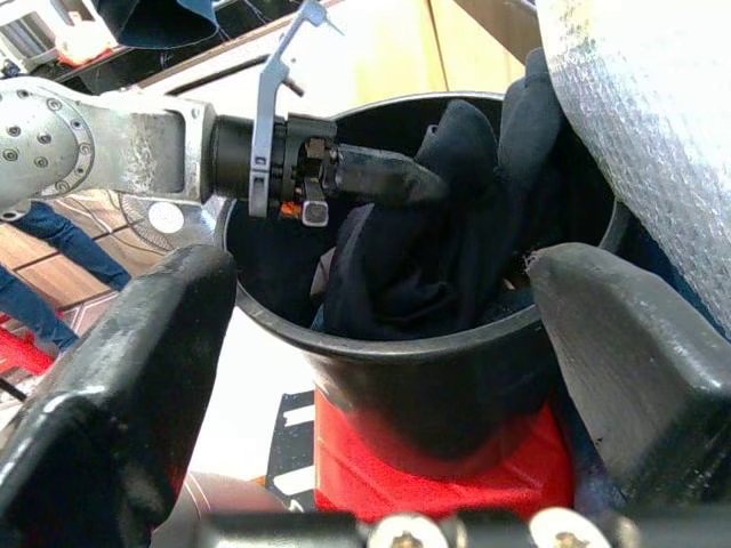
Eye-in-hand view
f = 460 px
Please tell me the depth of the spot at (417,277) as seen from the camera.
0.355 meters.

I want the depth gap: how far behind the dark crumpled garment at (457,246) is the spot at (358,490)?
0.063 meters.

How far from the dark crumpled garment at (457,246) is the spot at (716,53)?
0.223 meters.

